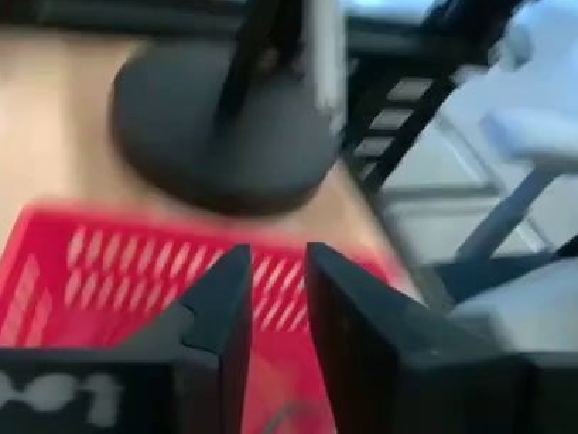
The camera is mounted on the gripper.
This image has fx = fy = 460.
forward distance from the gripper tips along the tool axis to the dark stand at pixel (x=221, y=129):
0.180 meters
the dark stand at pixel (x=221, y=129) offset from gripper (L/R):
Left 0.024 meters
